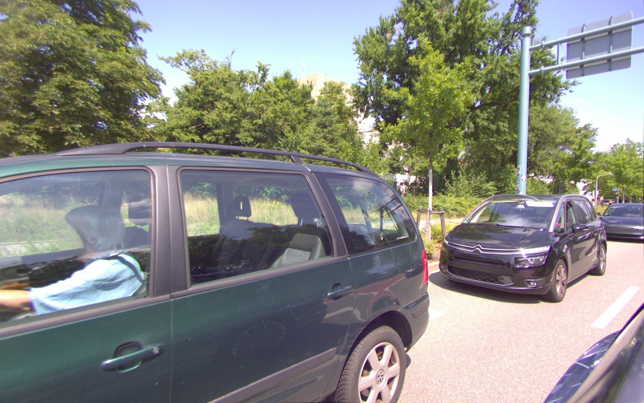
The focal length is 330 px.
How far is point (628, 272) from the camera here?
6.90 m

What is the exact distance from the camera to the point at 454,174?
25.5m

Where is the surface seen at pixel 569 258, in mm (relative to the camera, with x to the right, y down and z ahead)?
(3939, 917, 5214)

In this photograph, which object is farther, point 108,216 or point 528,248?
point 528,248

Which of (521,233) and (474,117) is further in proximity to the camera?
(474,117)

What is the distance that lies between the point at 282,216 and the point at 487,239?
4.12m

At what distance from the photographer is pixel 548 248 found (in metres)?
4.81

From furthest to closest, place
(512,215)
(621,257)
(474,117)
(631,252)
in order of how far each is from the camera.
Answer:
1. (474,117)
2. (631,252)
3. (621,257)
4. (512,215)

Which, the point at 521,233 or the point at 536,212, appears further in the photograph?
the point at 536,212

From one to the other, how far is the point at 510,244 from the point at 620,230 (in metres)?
11.4

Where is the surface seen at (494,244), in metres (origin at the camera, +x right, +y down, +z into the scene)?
(2.70, 0.69, 5.08)

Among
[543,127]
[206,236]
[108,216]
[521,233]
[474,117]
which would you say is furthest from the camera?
[543,127]

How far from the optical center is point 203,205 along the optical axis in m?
1.70

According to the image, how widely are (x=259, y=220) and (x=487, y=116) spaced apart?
78.3ft

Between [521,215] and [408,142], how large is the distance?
10.3 ft

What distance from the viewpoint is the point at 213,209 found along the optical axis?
5.39 feet

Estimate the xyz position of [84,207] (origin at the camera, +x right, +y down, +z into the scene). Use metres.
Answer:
(-1.06, 0.04, 1.51)

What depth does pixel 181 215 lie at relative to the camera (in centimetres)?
175

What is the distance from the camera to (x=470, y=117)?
23551 mm

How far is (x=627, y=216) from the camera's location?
1282 centimetres

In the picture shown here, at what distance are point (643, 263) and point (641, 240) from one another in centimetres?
645

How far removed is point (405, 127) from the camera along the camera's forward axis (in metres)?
8.69

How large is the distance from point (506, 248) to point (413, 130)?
14.5 feet
